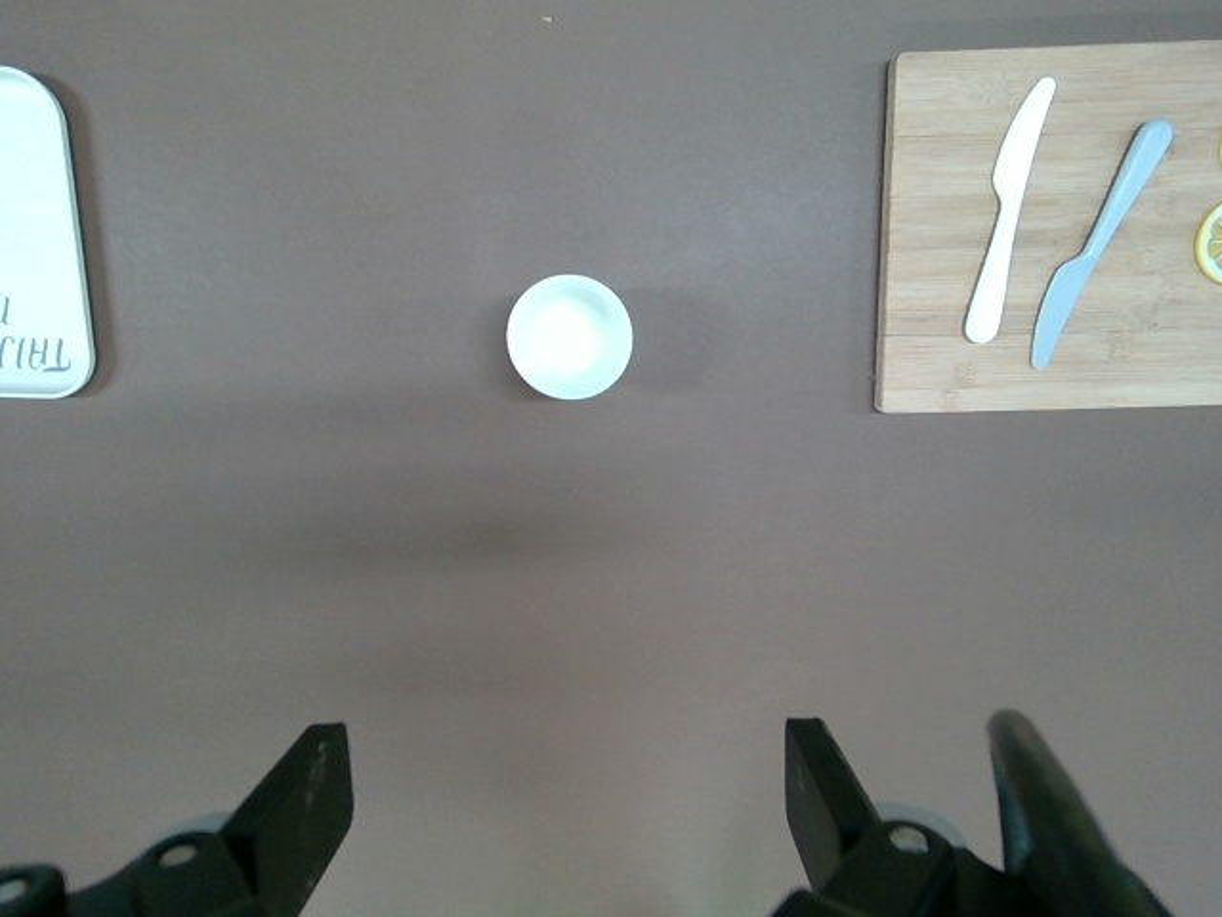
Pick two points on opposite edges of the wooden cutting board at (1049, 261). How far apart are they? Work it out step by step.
Physical size ~ 23.7 cm
Edge pixels: (1049, 48), (1049, 407)
Apparent size = 407 - 48 = 359 px
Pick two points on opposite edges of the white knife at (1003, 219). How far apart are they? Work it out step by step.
Physical size ~ 16.6 cm
Edge pixels: (975, 340), (1034, 87)
Apparent size = sqrt((1034 - 975)**2 + (340 - 87)**2) = 260 px
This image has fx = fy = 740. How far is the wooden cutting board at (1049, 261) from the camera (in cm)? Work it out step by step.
Depth = focal length * physical size / apparent size = 740 * 23.7 / 359 = 48.9 cm
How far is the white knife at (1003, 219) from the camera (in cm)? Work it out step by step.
Depth = focal length * physical size / apparent size = 740 * 16.6 / 260 = 47.2 cm
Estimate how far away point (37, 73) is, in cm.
49.5
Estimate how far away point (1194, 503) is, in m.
0.552
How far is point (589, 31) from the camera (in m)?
0.488
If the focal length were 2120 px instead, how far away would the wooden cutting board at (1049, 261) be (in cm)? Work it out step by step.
Depth = focal length * physical size / apparent size = 2120 * 23.7 / 359 = 140.0 cm
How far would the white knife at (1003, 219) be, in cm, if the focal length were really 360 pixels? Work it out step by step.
Depth = focal length * physical size / apparent size = 360 * 16.6 / 260 = 23.0 cm
